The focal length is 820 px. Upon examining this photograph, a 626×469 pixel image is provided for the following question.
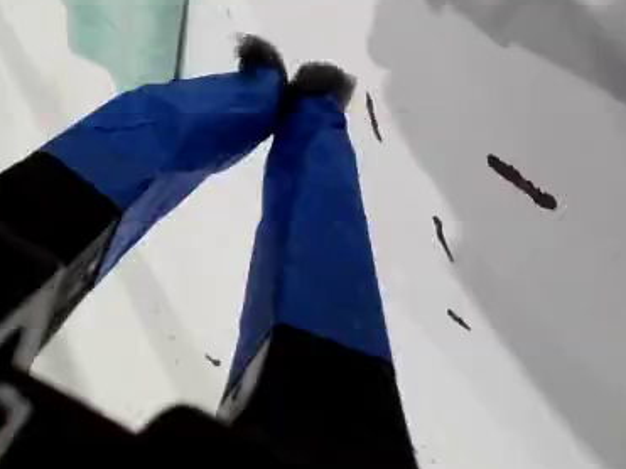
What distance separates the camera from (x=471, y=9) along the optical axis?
19.9 centimetres

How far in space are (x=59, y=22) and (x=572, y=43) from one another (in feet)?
1.04

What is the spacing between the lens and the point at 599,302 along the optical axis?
0.19m

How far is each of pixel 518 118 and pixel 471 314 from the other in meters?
0.06

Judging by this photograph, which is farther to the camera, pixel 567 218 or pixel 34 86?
pixel 34 86

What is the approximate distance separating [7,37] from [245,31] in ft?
0.94

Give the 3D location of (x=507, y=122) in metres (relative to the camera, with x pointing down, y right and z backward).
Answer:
(-0.027, 0.046, -0.199)

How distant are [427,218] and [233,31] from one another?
0.11 m

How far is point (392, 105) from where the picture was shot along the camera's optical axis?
9.09 inches

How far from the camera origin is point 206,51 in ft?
1.01

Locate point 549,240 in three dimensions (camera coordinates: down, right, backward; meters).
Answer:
(0.001, 0.055, -0.198)

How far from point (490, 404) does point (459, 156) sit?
6.7cm

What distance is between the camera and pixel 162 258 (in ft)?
1.28

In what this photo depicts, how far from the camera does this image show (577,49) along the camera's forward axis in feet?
0.59

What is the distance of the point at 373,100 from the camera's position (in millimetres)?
236

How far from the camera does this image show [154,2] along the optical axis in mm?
309

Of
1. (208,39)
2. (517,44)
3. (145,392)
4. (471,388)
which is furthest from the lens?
(145,392)

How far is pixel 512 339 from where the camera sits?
216 millimetres

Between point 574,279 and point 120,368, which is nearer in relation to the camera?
point 574,279

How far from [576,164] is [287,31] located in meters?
0.11

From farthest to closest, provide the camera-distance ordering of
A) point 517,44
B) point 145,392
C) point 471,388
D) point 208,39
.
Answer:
point 145,392 > point 208,39 > point 471,388 > point 517,44

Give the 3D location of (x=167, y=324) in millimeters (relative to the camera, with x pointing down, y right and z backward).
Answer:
(44, -70, -403)
